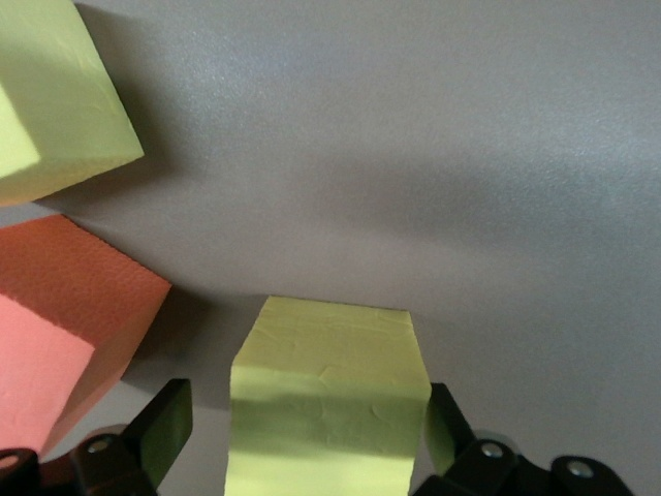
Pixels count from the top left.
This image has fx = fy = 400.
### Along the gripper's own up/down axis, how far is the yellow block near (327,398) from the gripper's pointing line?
up by 1.9 cm

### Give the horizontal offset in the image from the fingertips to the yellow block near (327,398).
right by 0.9 cm

